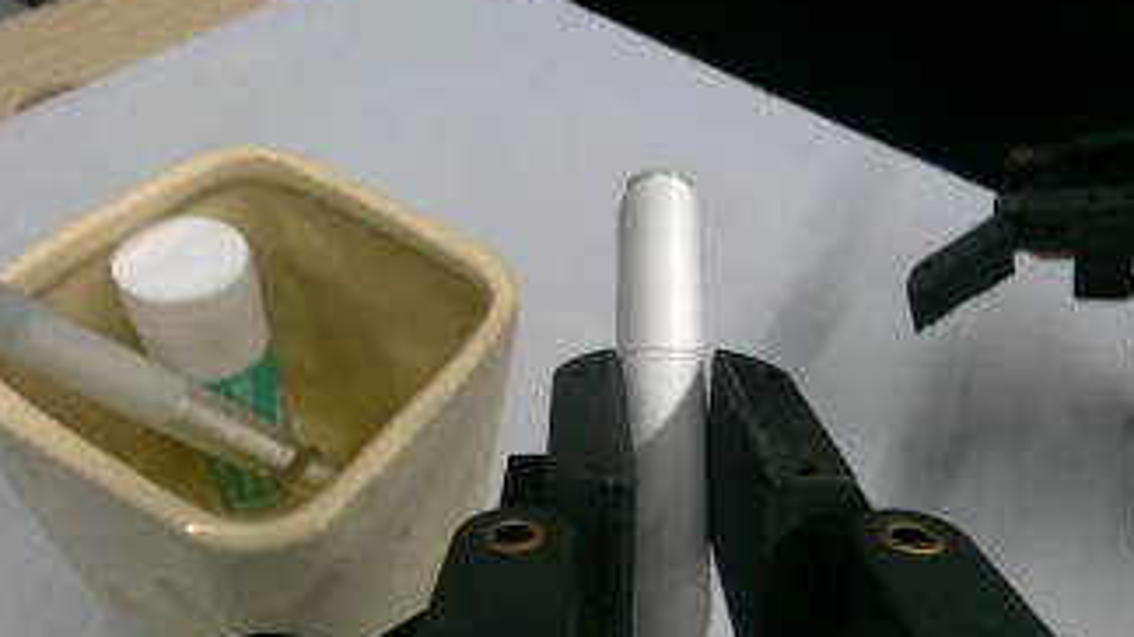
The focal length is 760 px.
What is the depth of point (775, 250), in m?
0.356
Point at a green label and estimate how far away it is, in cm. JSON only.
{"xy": [250, 495], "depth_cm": 18.7}
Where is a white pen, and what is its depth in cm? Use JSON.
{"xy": [8, 323], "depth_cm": 12.5}
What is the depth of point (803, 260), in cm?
35.5
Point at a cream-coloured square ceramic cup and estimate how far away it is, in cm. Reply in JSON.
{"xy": [390, 299], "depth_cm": 18.4}
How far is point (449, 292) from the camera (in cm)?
16.9
